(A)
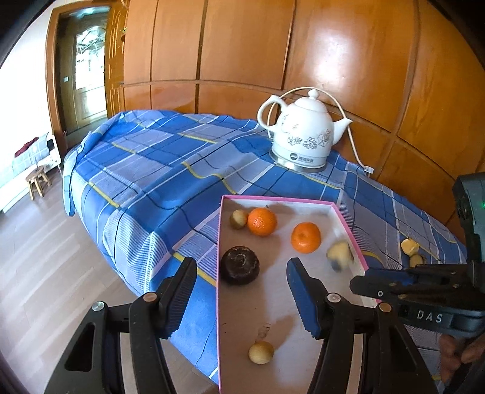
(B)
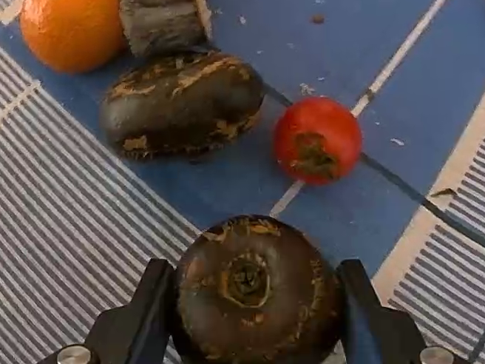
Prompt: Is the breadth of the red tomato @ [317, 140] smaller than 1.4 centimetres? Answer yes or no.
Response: No.

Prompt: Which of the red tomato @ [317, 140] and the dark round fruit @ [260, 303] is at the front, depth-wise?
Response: The dark round fruit.

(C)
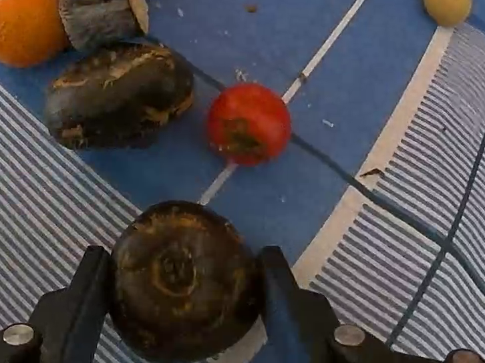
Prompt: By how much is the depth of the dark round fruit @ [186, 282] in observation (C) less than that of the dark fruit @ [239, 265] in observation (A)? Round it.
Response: 9 centimetres.

